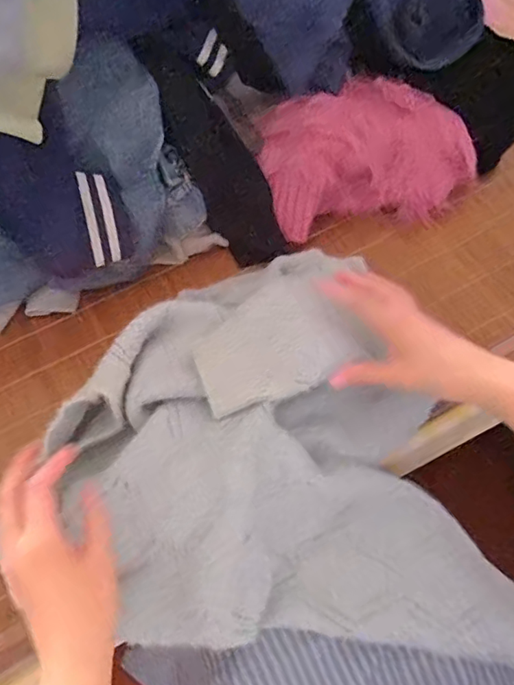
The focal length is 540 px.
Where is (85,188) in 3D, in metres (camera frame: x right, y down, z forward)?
(-0.181, -0.162, 0.554)

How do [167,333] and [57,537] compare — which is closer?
[57,537]

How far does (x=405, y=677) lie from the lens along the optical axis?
0.471 meters

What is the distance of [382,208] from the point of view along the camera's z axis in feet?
2.071

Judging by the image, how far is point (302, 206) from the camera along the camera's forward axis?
2.000 ft

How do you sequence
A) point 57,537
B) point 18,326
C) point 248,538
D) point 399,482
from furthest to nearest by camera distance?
1. point 18,326
2. point 399,482
3. point 248,538
4. point 57,537

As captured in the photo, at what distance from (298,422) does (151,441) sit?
132mm

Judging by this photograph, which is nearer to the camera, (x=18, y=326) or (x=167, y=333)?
(x=167, y=333)

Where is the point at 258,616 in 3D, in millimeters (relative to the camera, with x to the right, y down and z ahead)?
(0, 226, 449)

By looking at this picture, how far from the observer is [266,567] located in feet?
1.490

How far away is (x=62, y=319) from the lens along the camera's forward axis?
0.599 meters

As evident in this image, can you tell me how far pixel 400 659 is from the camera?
0.473 m

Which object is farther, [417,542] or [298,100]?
[298,100]

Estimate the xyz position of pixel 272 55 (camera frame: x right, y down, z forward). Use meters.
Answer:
(0.016, -0.328, 0.615)

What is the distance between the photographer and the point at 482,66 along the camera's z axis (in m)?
0.627

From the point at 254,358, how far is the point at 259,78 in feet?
1.161

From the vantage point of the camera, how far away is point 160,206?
22.73 inches

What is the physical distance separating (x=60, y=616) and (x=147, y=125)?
1.531 feet

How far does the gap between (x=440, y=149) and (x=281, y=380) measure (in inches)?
13.54

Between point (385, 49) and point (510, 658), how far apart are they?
62.4 centimetres

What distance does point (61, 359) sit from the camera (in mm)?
581

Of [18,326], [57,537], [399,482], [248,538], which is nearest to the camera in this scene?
[57,537]

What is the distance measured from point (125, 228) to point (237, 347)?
0.193 meters
